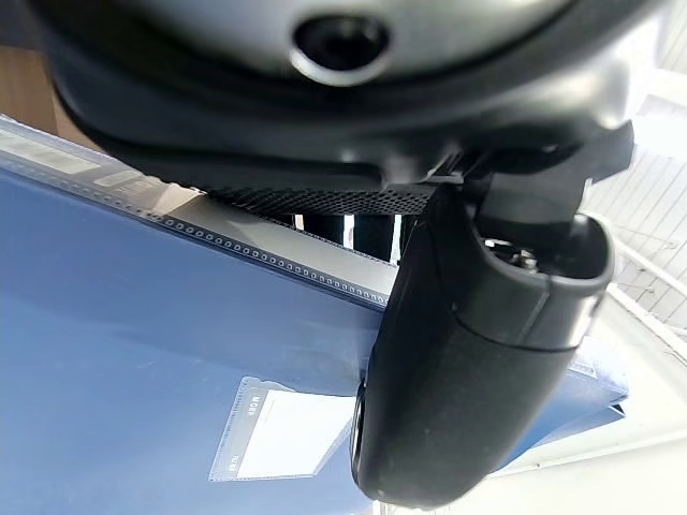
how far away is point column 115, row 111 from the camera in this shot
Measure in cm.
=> 5.1 centimeters
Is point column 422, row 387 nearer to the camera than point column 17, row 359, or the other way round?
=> point column 422, row 387
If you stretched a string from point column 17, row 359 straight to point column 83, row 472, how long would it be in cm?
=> 5.9 centimeters
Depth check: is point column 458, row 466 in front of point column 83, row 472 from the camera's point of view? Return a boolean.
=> true
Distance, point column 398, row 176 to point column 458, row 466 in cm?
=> 6.8 centimeters
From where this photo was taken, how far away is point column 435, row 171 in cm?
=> 6.3 centimeters
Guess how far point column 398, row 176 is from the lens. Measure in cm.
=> 6.2 centimeters
